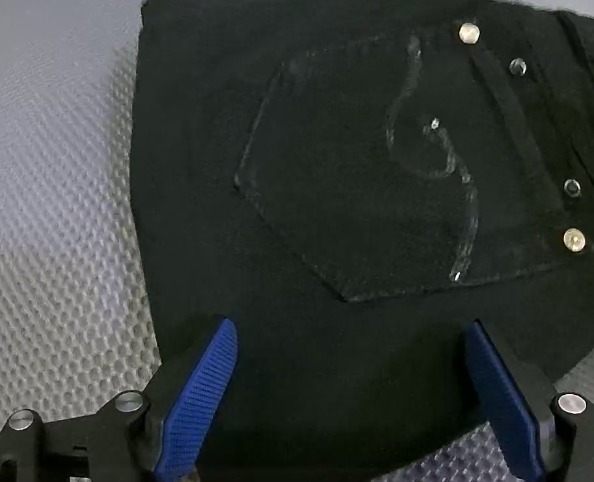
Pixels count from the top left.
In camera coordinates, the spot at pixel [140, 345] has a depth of 14 cm.
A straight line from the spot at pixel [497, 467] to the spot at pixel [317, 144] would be 15 cm long.
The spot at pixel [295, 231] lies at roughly 14 cm from the camera.
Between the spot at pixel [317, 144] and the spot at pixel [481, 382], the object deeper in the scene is the spot at pixel [317, 144].
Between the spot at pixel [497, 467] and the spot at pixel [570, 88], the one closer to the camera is the spot at pixel [497, 467].
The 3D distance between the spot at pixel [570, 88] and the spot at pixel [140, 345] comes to 23 cm.
